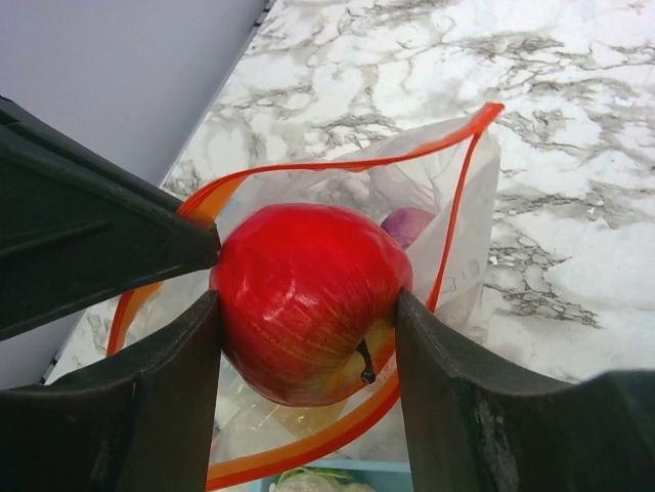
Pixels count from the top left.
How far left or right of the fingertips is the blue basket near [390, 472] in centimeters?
Right by 4.3 cm
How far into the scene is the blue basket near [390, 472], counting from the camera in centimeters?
About 24.8 cm
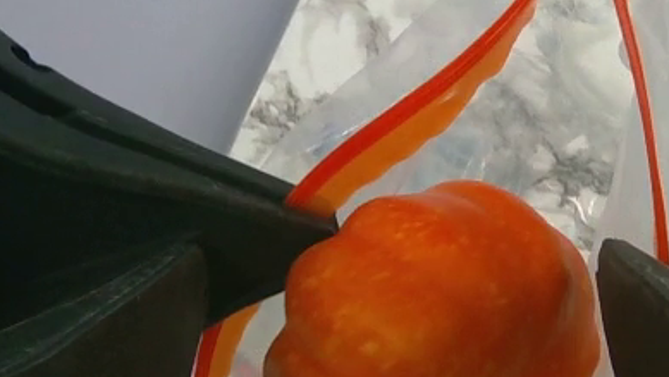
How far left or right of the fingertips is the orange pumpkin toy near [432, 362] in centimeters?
Right by 0.7 cm
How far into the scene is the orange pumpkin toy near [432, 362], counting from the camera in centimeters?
About 13.1 cm
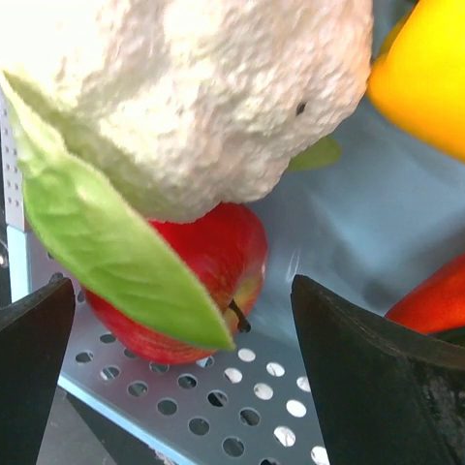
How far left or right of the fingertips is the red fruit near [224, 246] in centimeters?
Right by 1.5 cm
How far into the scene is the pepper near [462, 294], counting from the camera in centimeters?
About 11.9 cm
